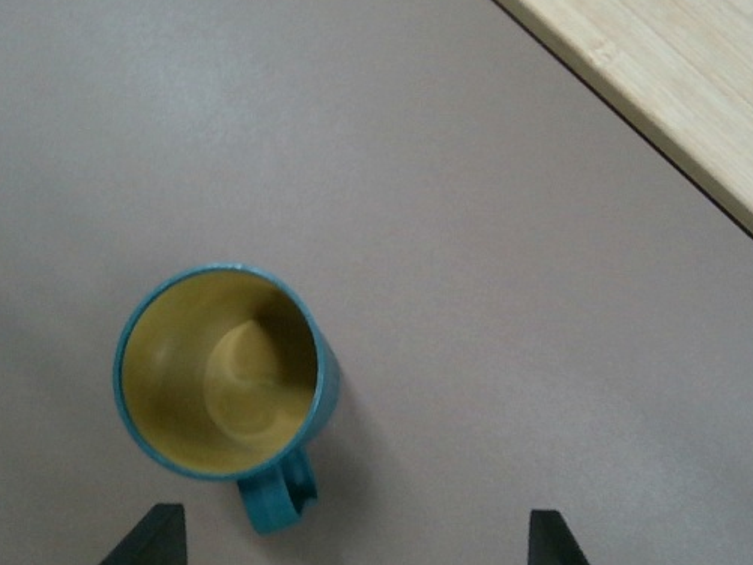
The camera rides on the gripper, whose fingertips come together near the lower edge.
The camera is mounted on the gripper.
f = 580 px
The left/right displacement of the cup at (226, 365) relative to the tool tip is 3 inches left.
The arm brings its fingertips to the wooden cutting board at (732, 57) by translating the gripper 8 inches right, 8 inches up and 7 inches forward.
The cup at (226, 365) lies ahead of the gripper tips, along the gripper axis, by 6 inches.
